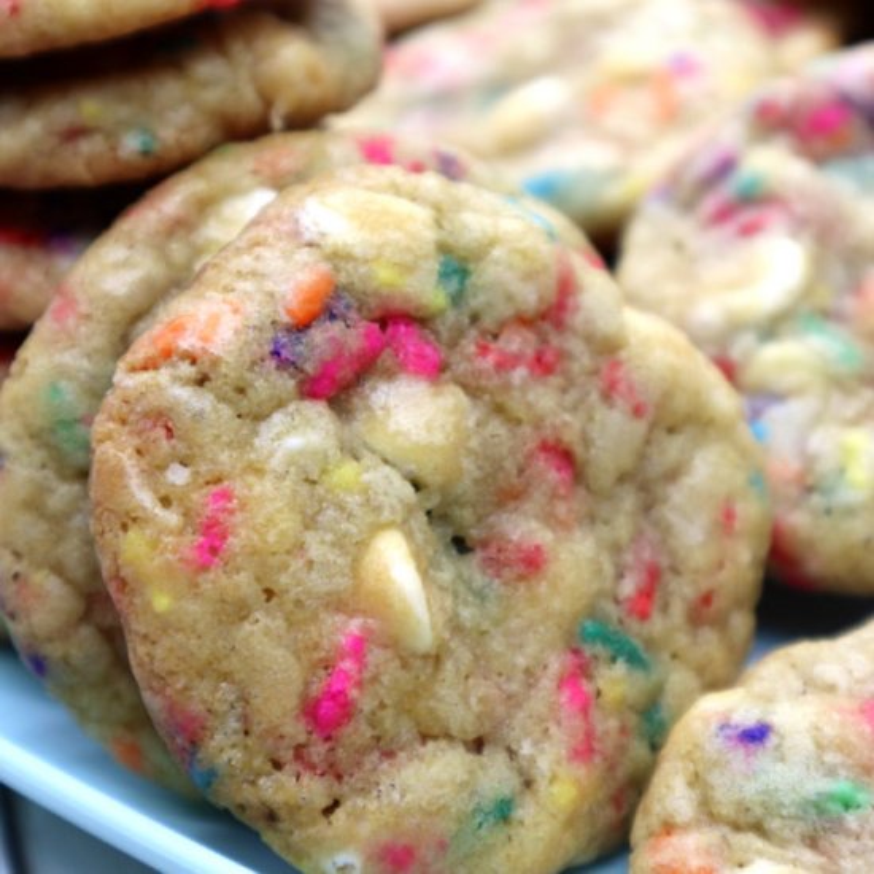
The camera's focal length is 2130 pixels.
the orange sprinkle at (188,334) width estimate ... 4 mm.
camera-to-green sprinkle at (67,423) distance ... 199 mm.
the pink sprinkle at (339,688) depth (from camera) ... 184 mm.
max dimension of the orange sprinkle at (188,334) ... 10 mm.
